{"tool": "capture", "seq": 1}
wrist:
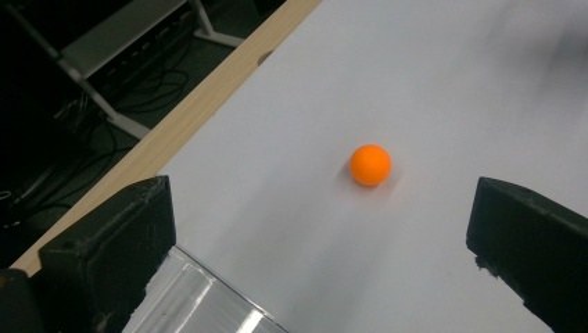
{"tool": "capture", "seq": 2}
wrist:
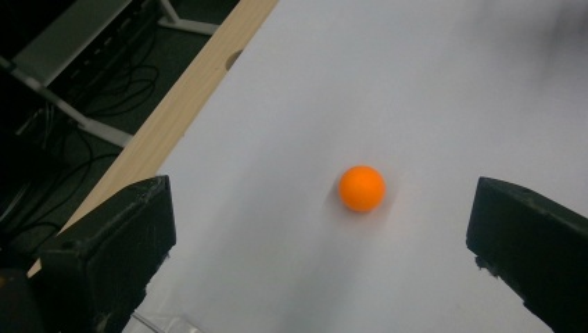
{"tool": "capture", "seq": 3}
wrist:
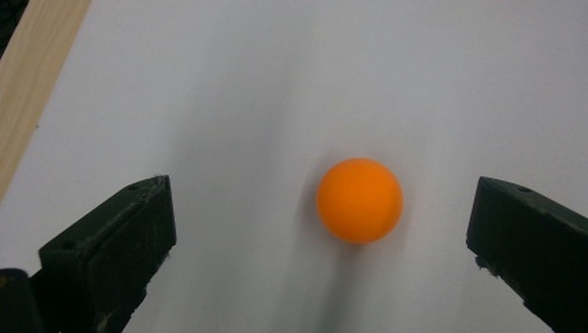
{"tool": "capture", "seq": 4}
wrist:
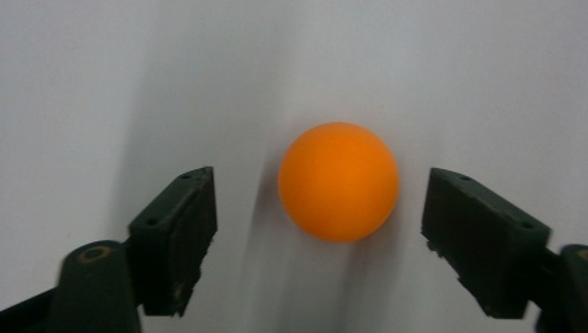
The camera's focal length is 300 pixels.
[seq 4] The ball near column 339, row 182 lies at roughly 92 millimeters from the camera.
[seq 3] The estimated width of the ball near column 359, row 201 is 39 millimeters.
